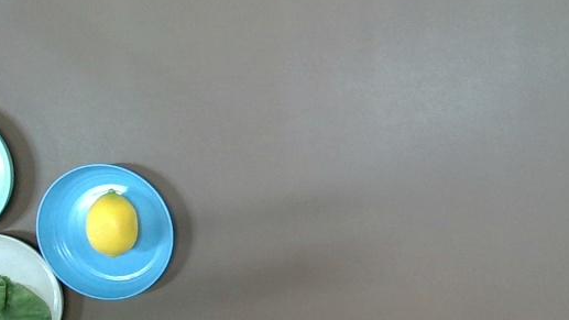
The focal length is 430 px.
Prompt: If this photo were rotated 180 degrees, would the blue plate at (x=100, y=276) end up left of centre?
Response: no

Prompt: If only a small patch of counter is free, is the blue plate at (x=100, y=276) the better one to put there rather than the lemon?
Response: no

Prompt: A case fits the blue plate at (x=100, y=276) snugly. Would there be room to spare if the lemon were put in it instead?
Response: yes

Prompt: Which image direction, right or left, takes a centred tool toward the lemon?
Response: left

